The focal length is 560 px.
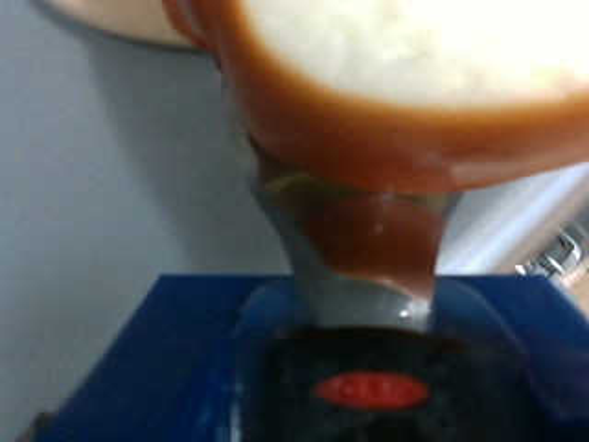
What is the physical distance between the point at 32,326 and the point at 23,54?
77mm

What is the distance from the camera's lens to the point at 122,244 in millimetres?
142

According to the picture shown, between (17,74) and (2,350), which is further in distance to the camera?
(17,74)

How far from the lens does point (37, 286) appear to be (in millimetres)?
140

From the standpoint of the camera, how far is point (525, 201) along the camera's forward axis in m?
0.145

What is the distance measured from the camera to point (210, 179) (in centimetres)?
14.6

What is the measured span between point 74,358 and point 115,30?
0.085 m

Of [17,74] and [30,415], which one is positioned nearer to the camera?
[30,415]

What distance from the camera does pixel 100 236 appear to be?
14.3 centimetres

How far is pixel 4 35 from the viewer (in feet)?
0.528

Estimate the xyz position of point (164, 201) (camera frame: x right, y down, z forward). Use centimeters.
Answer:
(-3.6, -0.5, 14.5)

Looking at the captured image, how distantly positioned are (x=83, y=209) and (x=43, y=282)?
0.021 metres

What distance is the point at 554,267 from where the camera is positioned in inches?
9.94

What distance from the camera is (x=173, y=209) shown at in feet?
0.472

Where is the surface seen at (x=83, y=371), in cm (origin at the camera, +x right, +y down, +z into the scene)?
(-5.2, 3.6, 13.3)

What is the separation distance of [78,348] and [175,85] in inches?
2.85

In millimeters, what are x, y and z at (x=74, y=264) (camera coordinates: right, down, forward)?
(-57, 11, 141)

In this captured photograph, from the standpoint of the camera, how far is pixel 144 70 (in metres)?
0.155

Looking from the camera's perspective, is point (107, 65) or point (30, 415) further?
point (107, 65)

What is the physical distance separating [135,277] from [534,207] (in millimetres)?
103

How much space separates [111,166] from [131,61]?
0.031 metres
